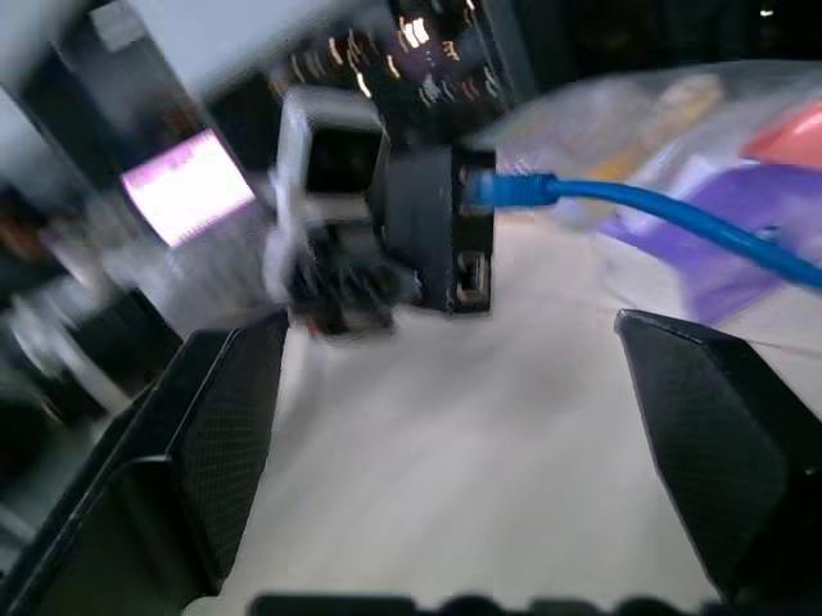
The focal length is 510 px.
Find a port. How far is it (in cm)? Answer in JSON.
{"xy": [472, 263], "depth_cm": 18.7}
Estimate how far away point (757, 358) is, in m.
0.07
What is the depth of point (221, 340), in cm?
7.6
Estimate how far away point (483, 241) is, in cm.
18.4
